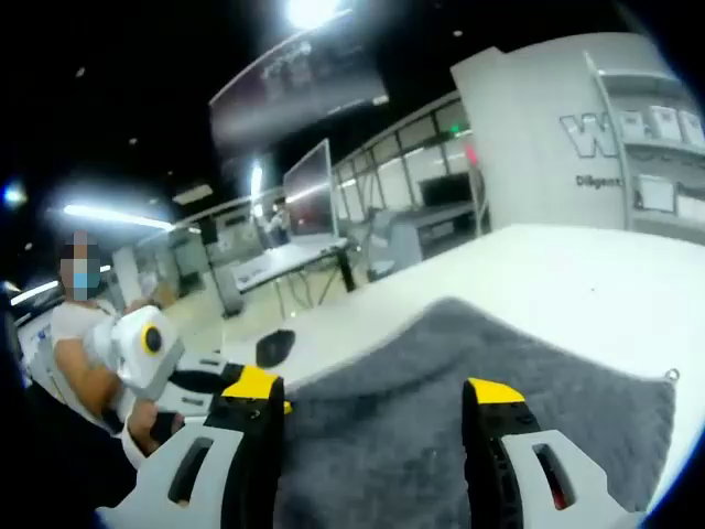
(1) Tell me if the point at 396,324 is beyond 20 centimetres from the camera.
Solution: yes
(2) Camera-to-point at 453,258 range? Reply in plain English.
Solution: Somewhere near 64.8 centimetres.
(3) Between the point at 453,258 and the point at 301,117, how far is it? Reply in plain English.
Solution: Estimated: 57.4 centimetres.
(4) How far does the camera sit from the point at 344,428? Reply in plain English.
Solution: I'd estimate 19.3 centimetres.
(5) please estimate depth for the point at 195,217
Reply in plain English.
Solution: It's roughly 361.1 centimetres from the lens.
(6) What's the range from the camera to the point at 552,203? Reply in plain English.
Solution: It's 179.1 centimetres away.
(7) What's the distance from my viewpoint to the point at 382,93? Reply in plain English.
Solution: Maybe 39.2 centimetres.
